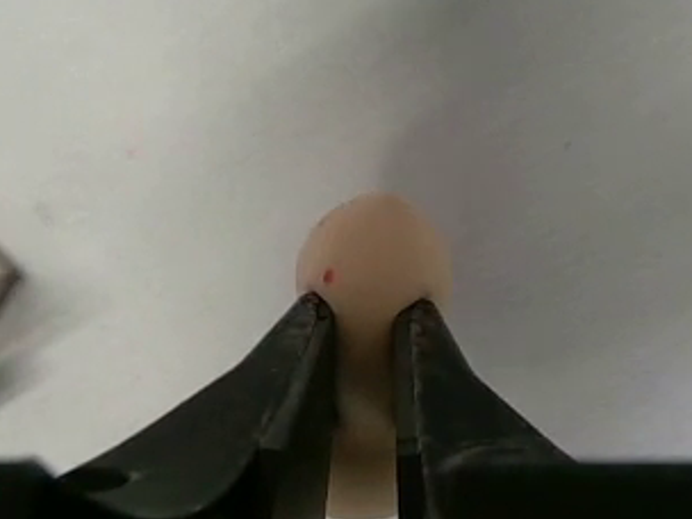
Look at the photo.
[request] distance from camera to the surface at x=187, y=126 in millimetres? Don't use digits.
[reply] One hundred eighty-nine millimetres.
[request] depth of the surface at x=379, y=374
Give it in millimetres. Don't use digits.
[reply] One hundred forty millimetres.
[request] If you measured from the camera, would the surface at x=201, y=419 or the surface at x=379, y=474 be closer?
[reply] The surface at x=201, y=419.
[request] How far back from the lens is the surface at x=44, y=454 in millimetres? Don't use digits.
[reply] Two hundred forty-six millimetres.
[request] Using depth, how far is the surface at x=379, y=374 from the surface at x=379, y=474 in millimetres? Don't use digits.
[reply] Nineteen millimetres.
